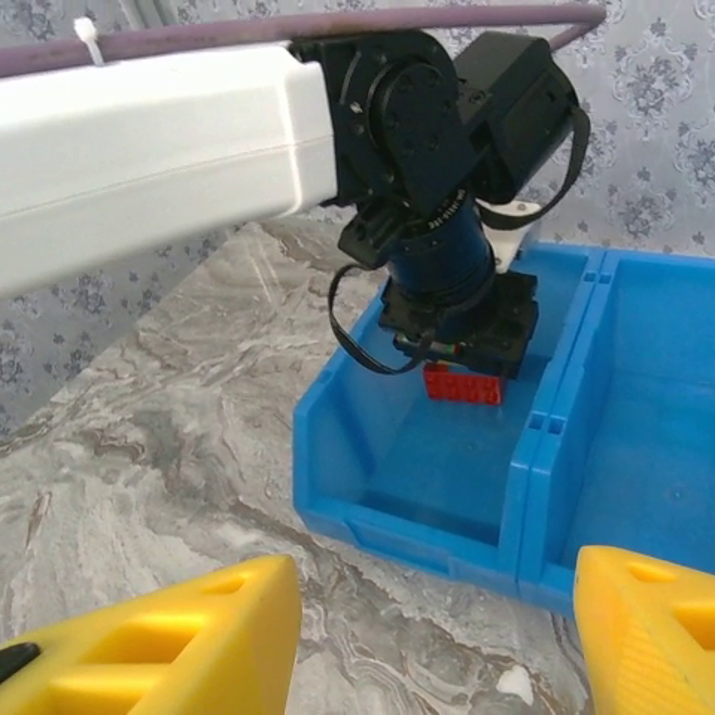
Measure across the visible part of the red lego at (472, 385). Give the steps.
Actual size: about 6.6 cm
Opposite edges: (424, 379), (504, 390)
Apparent size = sqrt((504 - 424)^2 + (390 - 379)^2) = 81 px
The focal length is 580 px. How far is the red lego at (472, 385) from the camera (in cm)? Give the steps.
Depth = focal length * actual size / apparent size = 580 * 6.6 / 81 = 47.3 cm
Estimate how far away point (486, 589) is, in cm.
37.4
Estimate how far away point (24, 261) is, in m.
0.163
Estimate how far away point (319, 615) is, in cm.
38.0
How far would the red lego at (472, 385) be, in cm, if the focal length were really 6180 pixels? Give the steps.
Depth = focal length * actual size / apparent size = 6180 * 6.6 / 81 = 503.6 cm
